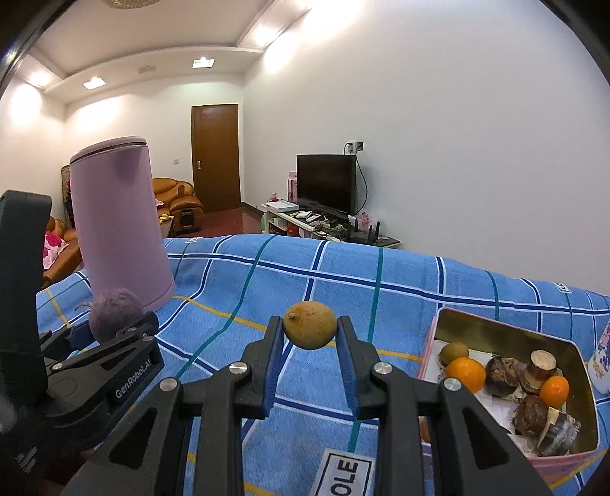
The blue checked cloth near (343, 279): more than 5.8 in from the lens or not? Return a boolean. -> true
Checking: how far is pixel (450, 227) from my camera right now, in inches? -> 45.6 in
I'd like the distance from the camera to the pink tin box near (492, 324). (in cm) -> 17.7 cm
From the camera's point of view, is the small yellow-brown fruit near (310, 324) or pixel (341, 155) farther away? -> pixel (341, 155)
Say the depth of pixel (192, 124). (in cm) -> 331.4 cm
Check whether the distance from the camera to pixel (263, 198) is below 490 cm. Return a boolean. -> true
